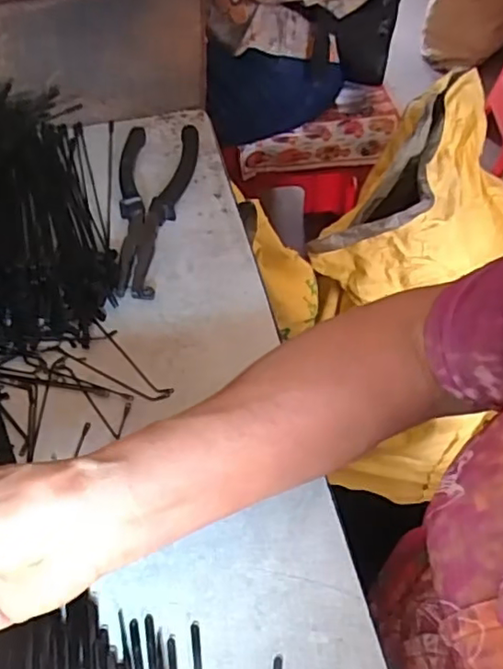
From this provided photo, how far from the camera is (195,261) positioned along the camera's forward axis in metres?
0.451

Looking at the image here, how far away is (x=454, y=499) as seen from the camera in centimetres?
26.5

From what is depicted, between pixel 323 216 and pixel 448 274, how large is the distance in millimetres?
963

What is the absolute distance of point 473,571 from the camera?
9.70 inches

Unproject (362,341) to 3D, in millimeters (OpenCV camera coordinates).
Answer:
(56, 4, 323)

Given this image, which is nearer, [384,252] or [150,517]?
[150,517]

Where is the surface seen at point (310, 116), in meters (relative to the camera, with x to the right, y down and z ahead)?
(0.093, -0.361, 1.036)

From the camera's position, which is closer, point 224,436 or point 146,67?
point 224,436

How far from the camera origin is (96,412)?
364mm

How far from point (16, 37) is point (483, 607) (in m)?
0.517

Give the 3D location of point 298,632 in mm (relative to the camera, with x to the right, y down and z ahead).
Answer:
(22, 144, 292)

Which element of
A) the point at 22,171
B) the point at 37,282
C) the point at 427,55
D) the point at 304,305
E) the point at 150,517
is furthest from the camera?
the point at 427,55

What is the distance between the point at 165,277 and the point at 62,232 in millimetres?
92

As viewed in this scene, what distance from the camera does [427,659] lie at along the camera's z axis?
11.87 inches

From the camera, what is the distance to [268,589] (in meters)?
0.305

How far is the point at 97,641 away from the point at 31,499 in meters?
0.097

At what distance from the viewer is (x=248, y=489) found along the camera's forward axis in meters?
0.286

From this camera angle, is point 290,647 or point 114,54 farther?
point 114,54

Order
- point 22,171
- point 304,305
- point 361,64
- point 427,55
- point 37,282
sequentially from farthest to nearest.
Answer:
1. point 427,55
2. point 361,64
3. point 304,305
4. point 22,171
5. point 37,282

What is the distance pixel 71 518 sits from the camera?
23.6 cm

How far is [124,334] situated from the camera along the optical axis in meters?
0.404

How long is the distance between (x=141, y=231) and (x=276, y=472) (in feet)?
0.784

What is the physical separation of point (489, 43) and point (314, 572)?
2436mm
